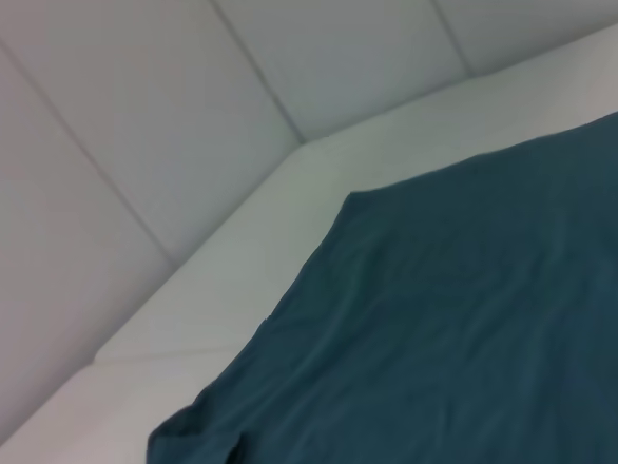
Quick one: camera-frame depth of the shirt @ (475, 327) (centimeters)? 44.7 cm
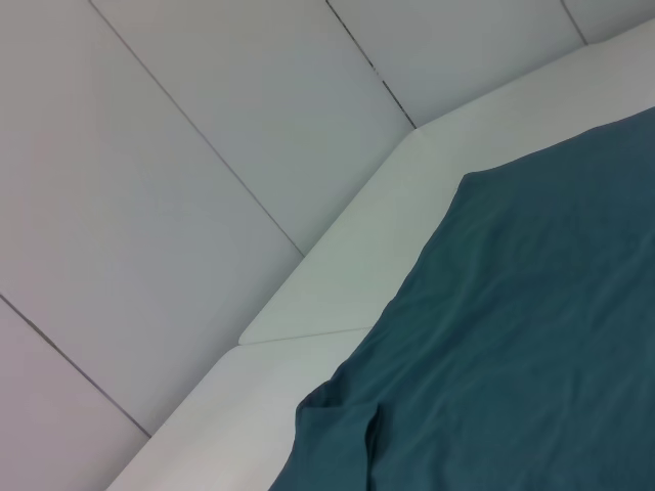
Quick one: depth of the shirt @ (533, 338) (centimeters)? 46.9 cm
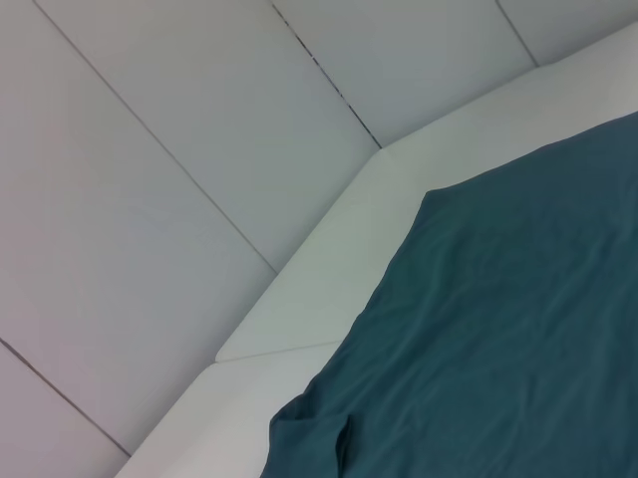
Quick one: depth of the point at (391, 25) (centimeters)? 106.1 cm
